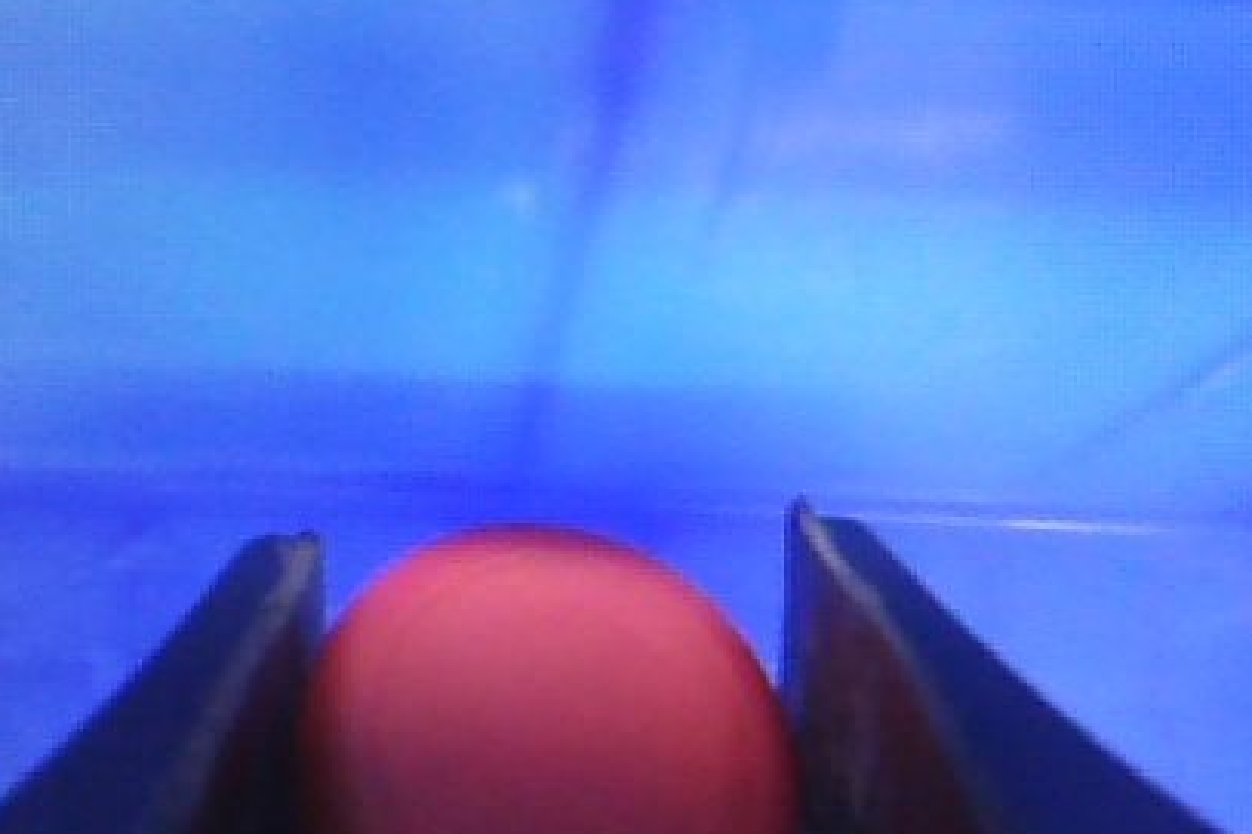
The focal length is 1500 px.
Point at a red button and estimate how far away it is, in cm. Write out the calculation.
Position in the image: (552, 758)
Edge pixels: (303, 766), (792, 766)
Apparent size = 792 - 303 = 489 px
Real size ~ 2.9 cm
Depth = focal length * real size / apparent size = 1500 * 2.9 / 489 = 8.9 cm
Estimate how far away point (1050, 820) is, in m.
0.075
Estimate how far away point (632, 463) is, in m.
0.165
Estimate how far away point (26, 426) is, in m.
0.164
